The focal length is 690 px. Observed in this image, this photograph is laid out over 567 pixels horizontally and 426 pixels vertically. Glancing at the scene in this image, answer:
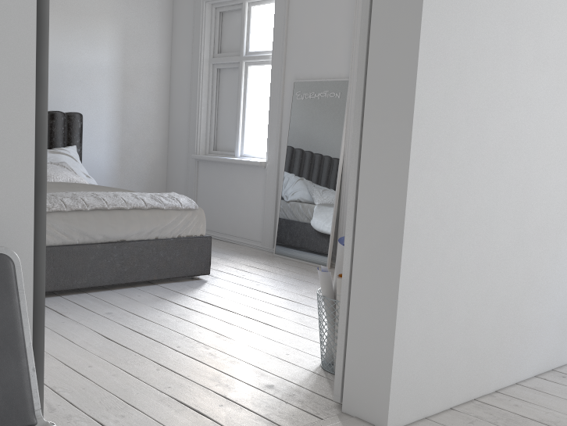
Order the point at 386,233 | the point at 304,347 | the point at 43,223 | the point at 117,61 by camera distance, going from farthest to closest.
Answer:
the point at 117,61 > the point at 304,347 > the point at 386,233 > the point at 43,223

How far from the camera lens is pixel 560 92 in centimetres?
310

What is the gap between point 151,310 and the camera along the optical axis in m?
4.04

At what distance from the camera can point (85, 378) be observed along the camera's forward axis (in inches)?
113

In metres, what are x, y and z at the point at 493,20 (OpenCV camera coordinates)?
(0.80, -0.73, 2.67)

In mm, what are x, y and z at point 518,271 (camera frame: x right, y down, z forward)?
(1028, 257, 3042)

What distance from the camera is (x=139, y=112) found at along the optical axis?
7.32 metres

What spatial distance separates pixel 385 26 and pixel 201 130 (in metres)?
4.83

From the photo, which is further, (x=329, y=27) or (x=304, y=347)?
(x=329, y=27)

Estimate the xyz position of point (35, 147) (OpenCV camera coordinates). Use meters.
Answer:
(-0.57, -0.15, 1.58)

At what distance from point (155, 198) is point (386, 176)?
2549 mm

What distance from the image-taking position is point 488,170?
2775mm

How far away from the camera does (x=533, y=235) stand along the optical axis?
3.10m

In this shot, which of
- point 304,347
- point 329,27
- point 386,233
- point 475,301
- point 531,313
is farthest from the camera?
point 329,27

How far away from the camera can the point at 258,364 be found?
319 centimetres

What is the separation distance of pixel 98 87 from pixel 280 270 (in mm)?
2903

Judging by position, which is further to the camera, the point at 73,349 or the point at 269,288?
the point at 269,288

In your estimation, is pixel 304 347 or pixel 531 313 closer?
pixel 531 313

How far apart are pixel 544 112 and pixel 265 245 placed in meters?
3.73

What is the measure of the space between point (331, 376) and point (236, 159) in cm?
379

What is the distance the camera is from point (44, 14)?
1.52 metres

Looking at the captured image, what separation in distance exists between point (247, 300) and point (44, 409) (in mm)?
2012

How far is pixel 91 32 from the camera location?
6861 millimetres
